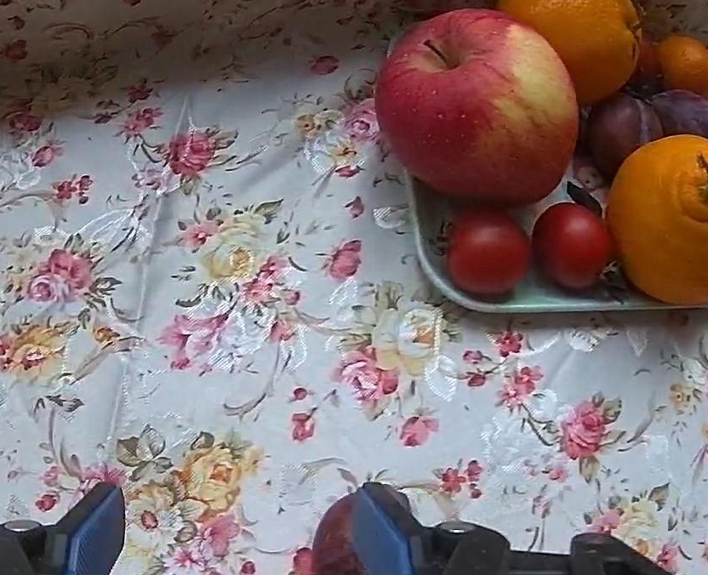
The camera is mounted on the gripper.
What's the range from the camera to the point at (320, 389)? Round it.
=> The depth is 0.24 m.
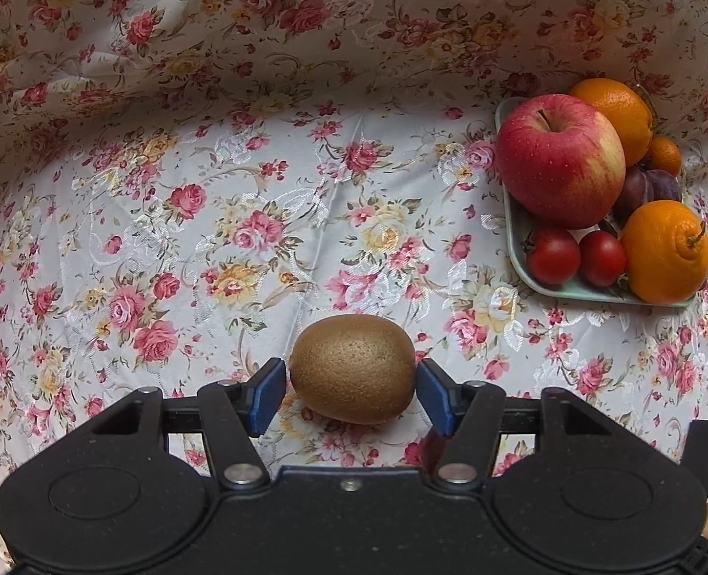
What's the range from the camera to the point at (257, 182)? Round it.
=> The depth is 0.21 m.
